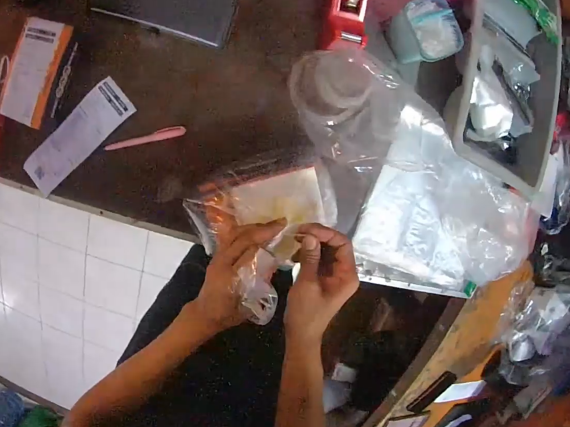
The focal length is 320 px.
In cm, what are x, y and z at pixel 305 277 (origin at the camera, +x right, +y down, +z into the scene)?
(2.4, 6.9, 34.3)

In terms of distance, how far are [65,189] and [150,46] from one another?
0.296 metres

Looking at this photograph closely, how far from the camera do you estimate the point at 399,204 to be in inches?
21.98

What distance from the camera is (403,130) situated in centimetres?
52.0

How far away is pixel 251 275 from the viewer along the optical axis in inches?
12.21

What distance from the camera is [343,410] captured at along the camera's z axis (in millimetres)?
1471

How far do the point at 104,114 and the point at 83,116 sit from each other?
39 millimetres

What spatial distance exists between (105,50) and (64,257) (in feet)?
4.362

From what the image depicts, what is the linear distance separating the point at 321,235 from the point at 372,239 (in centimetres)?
24.1

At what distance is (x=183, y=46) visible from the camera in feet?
1.438

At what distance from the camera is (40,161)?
0.437 m

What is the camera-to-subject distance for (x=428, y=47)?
1.303 feet

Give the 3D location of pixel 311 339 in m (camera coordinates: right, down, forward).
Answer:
(0.034, 0.144, 0.345)

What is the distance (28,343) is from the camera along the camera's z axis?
152.7 centimetres

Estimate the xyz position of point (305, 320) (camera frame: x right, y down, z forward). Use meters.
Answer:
(0.026, 0.118, 0.340)

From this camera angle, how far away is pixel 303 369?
13.97 inches
